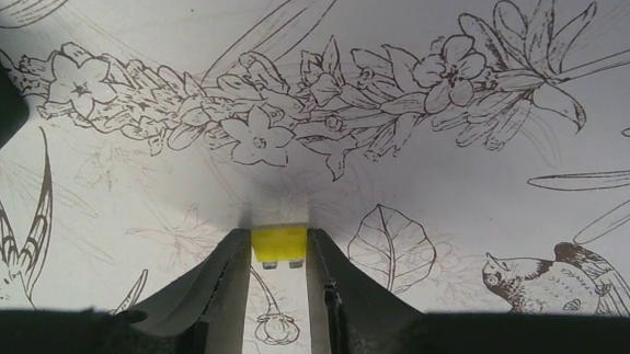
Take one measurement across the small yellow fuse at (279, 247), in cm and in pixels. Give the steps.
Physical size: about 1.2 cm
Edges: (279, 227), (280, 261)
Apparent size = sqrt((280 - 279)^2 + (261 - 227)^2) = 34 px
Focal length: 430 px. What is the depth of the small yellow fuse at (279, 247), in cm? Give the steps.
Distance from the camera = focal length * physical size / apparent size = 430 * 1.2 / 34 = 15.2 cm
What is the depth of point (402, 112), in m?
0.124
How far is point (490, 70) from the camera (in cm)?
11.7
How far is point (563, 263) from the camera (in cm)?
16.2
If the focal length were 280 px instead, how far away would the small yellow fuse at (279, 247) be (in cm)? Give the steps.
Distance from the camera = focal length * physical size / apparent size = 280 * 1.2 / 34 = 9.9 cm
